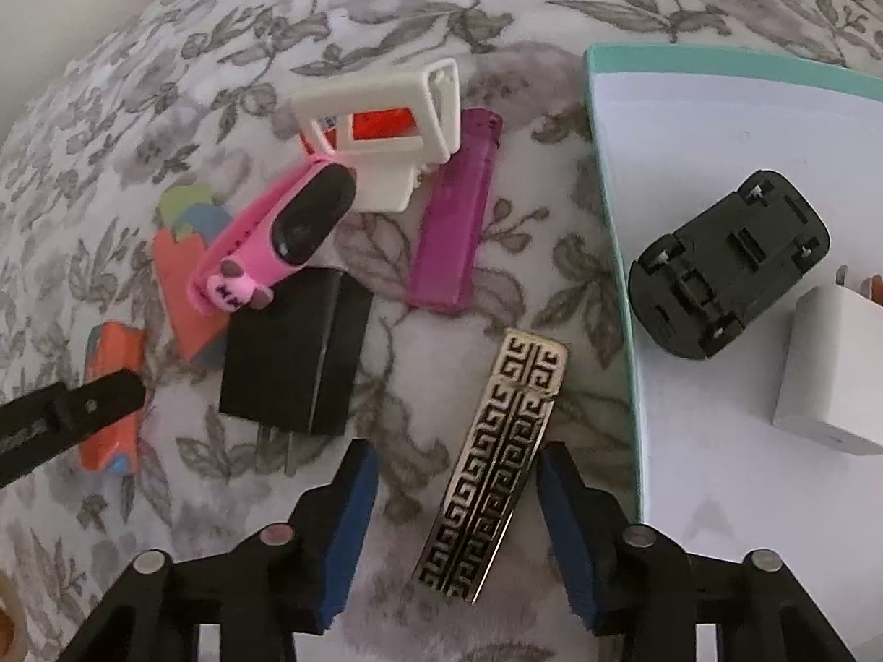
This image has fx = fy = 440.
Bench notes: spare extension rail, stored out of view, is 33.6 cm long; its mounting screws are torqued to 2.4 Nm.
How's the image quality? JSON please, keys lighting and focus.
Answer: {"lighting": "soft and fairly even, a bit dim", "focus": "slightly soft and grainy, but objects are recognisable"}
Let's figure out how wide the gold-and-black patterned bar at pixel (496, 468) is. Answer in millimeters. No need to be exact. Digits only.
Answer: 20
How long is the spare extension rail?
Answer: 33.6 cm
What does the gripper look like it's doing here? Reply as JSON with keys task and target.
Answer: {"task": "lining up to pick up an object", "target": "gold and black bar with a Greek key pattern"}
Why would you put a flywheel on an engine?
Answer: It stores rotational energy and smooths out variations in the engine's speed.
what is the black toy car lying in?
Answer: the white tray with a teal rim
